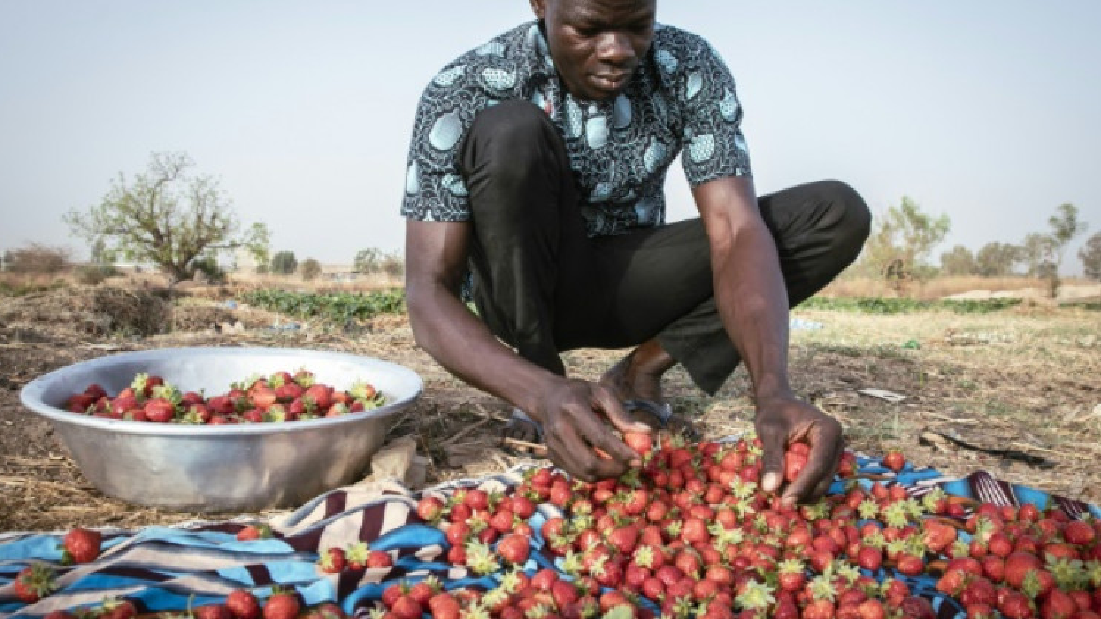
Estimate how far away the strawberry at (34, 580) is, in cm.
150.3
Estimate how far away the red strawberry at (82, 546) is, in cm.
167.0
